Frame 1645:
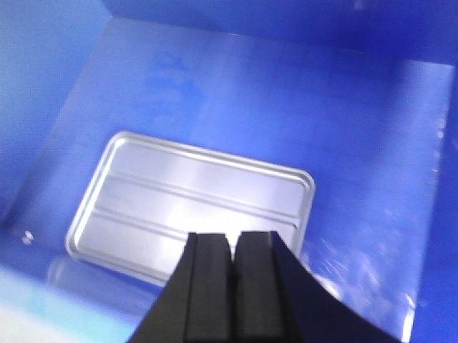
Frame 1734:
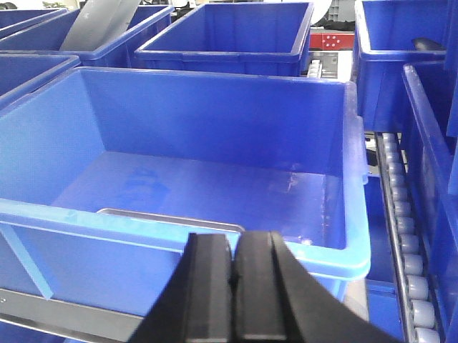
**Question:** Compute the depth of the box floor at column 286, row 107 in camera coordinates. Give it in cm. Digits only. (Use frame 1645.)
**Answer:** 38.4

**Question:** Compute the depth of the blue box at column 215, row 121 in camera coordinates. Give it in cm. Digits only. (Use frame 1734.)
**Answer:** 58.9

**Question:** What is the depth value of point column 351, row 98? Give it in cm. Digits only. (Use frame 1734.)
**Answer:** 46.9

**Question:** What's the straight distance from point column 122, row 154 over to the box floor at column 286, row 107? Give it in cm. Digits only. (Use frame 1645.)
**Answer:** 18.8

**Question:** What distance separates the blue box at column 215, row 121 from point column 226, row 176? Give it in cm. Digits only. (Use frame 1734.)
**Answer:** 9.3

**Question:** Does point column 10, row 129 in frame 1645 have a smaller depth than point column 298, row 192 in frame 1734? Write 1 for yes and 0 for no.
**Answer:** 1

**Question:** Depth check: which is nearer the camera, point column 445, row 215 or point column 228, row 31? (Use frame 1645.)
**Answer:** point column 445, row 215

